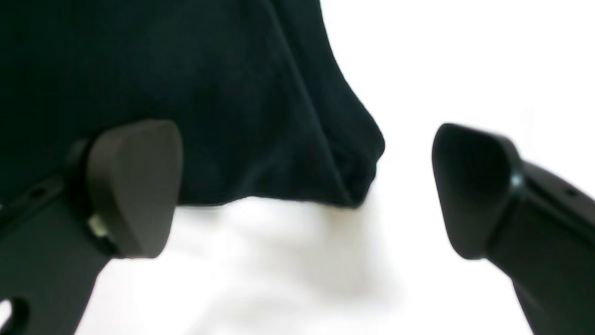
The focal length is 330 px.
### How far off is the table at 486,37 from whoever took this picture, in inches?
Roughly 7.1 in from the viewpoint.

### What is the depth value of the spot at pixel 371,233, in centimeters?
I'd estimate 19.0 cm.

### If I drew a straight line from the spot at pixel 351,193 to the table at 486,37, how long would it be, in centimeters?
11.7 cm or so.

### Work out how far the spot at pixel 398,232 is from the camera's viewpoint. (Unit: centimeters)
Depth: 19.1 cm.

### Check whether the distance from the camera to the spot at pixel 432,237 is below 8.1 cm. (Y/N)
N

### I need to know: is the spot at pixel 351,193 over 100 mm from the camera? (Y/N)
Y

